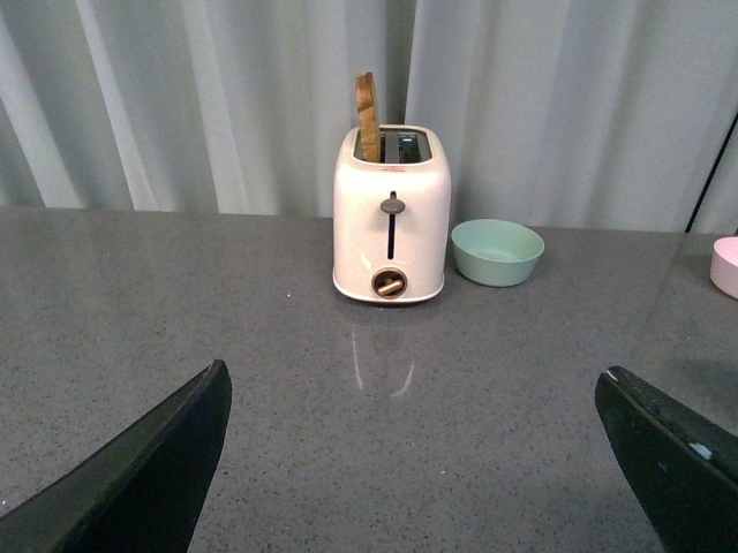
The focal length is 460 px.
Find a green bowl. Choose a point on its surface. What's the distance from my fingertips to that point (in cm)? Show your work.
Where the fingertips would meet: pixel (409, 379), depth ≈ 10.2 cm
Green bowl: pixel (492, 244), depth ≈ 66.9 cm
Ahead = object depth − fingertip depth = 66.9 − 10.2 = 56.7 cm
Right of the fingertips ≈ 17.2 cm
Down from the fingertips ≈ -7.7 cm
Distance = √(ahead² + right² + down²) = √(56.7² + 17.2² + (-7.7)²) = 59.7 cm
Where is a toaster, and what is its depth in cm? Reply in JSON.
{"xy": [390, 202], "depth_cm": 44.5}
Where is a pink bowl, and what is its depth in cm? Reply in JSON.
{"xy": [723, 271], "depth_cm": 58.6}
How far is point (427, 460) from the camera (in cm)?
36.7
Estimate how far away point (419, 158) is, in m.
0.523
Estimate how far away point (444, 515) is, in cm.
32.8
